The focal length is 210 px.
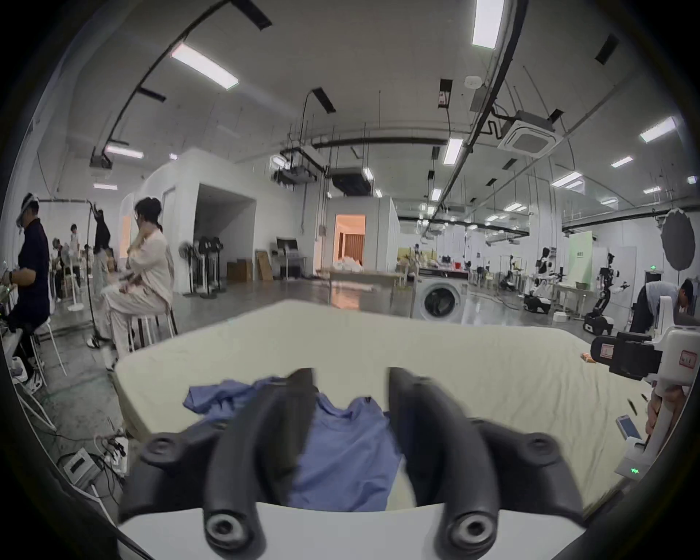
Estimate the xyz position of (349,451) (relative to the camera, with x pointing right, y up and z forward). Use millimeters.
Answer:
(-2, -299, 280)

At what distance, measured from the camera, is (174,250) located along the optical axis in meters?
3.13

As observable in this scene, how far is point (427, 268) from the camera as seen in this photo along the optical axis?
2.15m

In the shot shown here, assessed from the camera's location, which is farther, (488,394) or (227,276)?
(227,276)

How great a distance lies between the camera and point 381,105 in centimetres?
442.4

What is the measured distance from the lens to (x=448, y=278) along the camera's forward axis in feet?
6.83

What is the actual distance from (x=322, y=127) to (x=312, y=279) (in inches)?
206.29

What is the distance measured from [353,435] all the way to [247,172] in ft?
19.64

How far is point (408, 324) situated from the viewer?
3.557ft

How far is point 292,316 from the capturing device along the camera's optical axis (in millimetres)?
1055

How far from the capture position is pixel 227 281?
16.299ft

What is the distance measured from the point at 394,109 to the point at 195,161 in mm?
5339

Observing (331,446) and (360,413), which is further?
(360,413)

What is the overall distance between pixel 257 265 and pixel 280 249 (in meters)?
0.89

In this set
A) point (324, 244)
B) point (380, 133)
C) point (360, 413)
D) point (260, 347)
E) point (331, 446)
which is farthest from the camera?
point (324, 244)

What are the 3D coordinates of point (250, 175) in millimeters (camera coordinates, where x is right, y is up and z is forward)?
(-2708, 2846, 4696)

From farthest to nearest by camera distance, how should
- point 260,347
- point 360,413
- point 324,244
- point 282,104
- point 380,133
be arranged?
point 324,244, point 380,133, point 282,104, point 260,347, point 360,413

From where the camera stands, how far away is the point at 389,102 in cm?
423.5

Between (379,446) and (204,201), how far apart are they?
6524 millimetres

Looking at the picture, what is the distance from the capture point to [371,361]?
2.159 feet

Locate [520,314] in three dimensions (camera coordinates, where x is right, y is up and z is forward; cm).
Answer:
(370.8, -73.7, 349.2)

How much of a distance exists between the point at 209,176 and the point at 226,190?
65.0 centimetres
